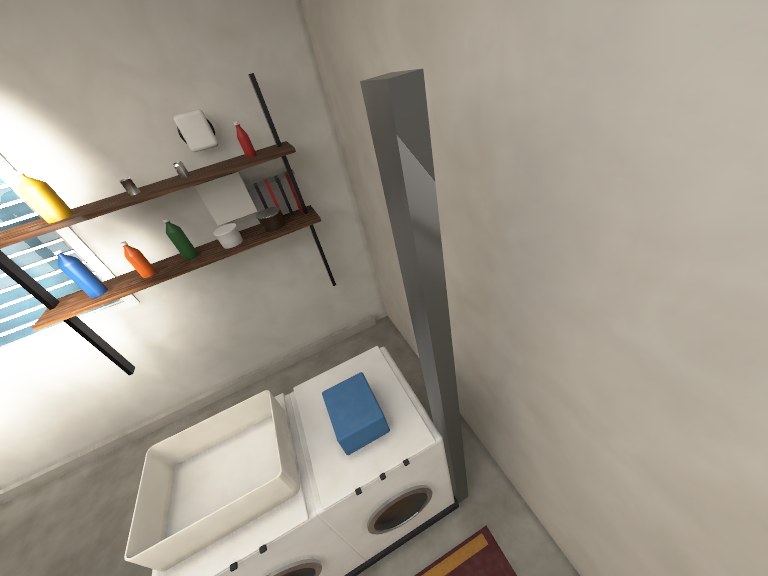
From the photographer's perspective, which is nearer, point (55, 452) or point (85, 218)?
point (85, 218)

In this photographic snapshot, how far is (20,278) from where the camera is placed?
72.95 inches

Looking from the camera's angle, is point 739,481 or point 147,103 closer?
point 739,481

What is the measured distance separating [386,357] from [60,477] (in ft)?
11.297

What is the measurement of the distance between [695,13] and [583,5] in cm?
19.4

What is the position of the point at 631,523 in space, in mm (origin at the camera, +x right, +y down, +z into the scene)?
(880, 837, 1074)

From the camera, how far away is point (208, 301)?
103.68 inches

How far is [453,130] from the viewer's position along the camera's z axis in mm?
1066

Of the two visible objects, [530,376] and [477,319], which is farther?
[477,319]

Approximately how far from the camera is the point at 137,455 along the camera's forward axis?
2.831 metres

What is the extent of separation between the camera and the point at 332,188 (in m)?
2.588

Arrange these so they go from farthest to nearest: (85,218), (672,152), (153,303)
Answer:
(153,303) → (85,218) → (672,152)

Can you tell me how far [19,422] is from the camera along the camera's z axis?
8.161ft

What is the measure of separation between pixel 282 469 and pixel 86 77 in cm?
236.4

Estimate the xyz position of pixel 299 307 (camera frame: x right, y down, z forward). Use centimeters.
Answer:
(-85.2, 19.7, 304.6)

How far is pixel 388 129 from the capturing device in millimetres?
661

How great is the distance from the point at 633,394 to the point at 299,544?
149.2cm

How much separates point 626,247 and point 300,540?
5.530 ft

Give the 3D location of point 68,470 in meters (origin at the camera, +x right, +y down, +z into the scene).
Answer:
(-2.960, 1.712, 2.834)

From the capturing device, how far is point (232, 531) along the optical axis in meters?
1.303

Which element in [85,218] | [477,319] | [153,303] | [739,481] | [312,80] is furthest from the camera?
[153,303]

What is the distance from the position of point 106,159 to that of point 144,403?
2.197 meters

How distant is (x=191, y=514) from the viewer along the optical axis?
4.580ft
